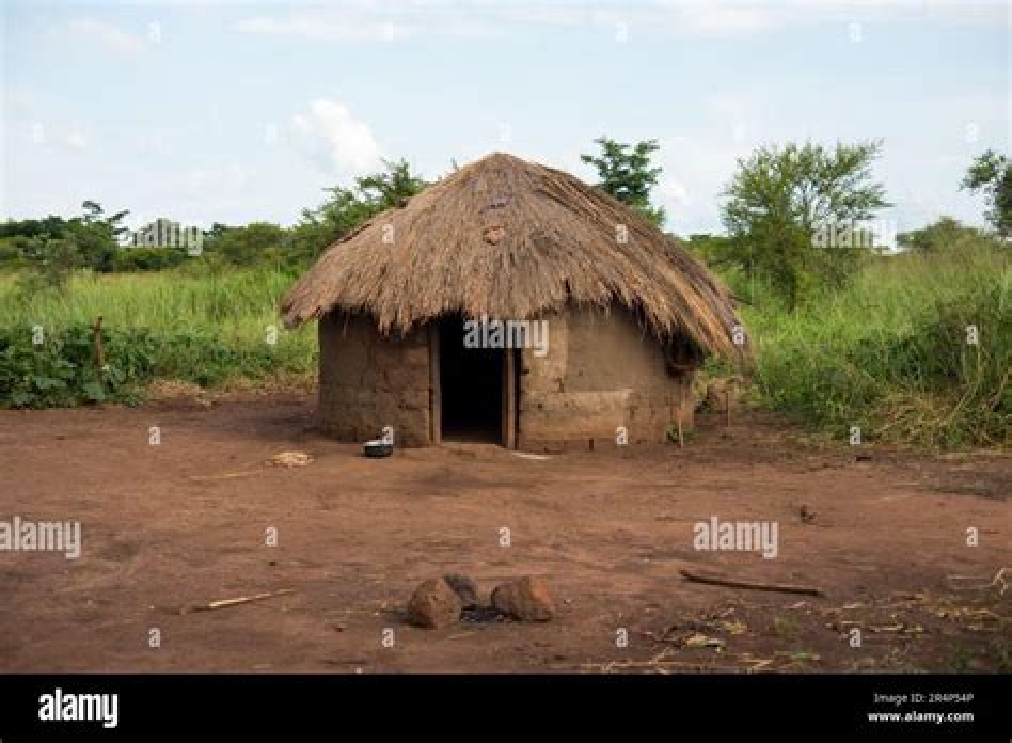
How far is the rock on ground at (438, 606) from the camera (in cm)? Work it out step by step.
Edges: (406, 604), (462, 604)
True size ≈ 24.5 cm
Apparent size = 462 - 406 = 56 px
Focal length ≈ 1290 px
Distance from the camera = focal length × true size / apparent size = 1290 × 24.5 / 56 = 564.4 cm
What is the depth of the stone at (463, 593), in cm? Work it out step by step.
Edges: (451, 572), (476, 608)
True size ≈ 20.3 cm
Apparent size = √((476 - 451)² + (608 - 572)²) = 44 px
Distance from the camera = focal length × true size / apparent size = 1290 × 20.3 / 44 = 595.2 cm
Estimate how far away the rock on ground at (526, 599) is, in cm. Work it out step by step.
Edges: (489, 599), (553, 599)
True size ≈ 28.6 cm
Apparent size = 553 - 489 = 64 px
Distance from the camera = focal length × true size / apparent size = 1290 × 28.6 / 64 = 576.5 cm
